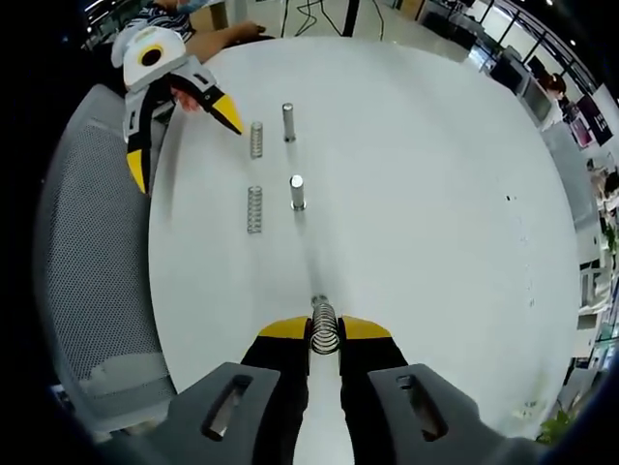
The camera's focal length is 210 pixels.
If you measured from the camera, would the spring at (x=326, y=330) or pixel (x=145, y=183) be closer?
the spring at (x=326, y=330)

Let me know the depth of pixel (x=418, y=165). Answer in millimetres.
251 millimetres

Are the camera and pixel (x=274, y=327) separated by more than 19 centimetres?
no

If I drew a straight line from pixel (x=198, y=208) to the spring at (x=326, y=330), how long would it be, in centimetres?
20.1 centimetres

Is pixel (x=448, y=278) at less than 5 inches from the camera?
no

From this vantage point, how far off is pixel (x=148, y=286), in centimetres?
21.0 centimetres

